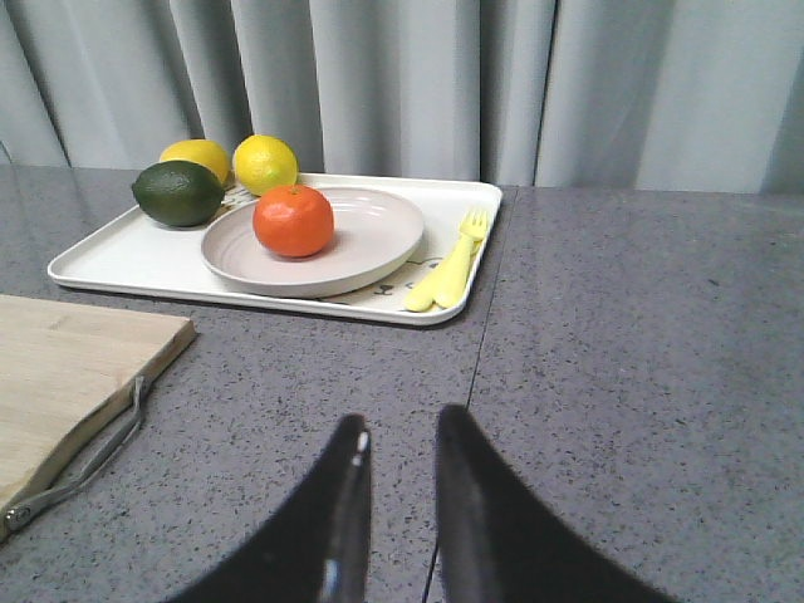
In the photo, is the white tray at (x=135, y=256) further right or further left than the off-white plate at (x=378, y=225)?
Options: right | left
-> left
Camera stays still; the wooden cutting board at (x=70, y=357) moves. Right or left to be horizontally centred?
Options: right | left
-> right
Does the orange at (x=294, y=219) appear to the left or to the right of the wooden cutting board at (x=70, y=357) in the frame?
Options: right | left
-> right
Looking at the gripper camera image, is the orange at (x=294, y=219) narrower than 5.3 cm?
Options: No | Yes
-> No
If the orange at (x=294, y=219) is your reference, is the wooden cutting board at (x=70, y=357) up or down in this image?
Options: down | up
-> down
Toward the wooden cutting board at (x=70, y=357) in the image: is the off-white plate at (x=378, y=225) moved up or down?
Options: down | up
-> down
